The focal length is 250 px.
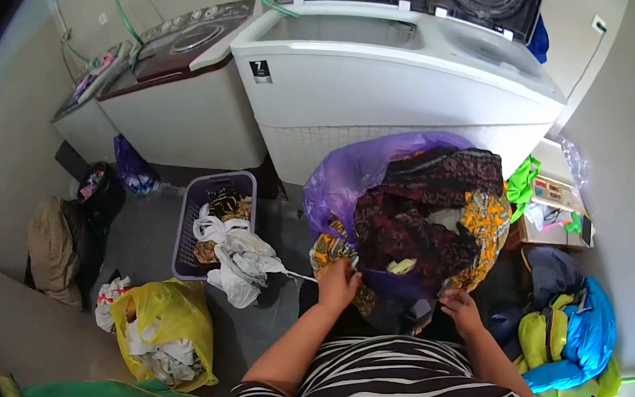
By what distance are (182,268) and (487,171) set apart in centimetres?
126.3

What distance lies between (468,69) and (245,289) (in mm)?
1053

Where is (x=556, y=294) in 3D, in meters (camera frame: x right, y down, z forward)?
(0.914, 0.355, 0.561)

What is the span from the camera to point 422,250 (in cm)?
43.0

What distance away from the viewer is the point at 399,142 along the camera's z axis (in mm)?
546

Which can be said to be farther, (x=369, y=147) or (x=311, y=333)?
(x=369, y=147)

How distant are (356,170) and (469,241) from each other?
29.0 centimetres

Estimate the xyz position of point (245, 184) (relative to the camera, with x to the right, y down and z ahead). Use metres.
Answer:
(-0.352, -0.069, 1.179)

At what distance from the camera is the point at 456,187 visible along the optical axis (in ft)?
1.441

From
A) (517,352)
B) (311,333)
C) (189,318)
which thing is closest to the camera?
(311,333)

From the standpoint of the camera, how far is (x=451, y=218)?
0.466 metres

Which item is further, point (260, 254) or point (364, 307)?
point (260, 254)

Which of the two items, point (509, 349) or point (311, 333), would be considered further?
point (509, 349)

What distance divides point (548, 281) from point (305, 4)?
139.2 centimetres

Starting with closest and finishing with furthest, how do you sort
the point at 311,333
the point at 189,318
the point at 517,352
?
the point at 311,333
the point at 517,352
the point at 189,318

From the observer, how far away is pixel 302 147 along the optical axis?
85.2cm

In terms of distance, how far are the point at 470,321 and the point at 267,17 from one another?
41.09 inches

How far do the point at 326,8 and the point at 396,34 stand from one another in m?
0.357

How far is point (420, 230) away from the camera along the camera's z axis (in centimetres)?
42.9

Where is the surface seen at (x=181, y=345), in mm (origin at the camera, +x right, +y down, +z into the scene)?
(-562, 570, 759)

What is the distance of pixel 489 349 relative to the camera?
0.328 metres

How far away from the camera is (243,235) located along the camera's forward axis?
37.29 inches

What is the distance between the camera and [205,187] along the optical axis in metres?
1.268
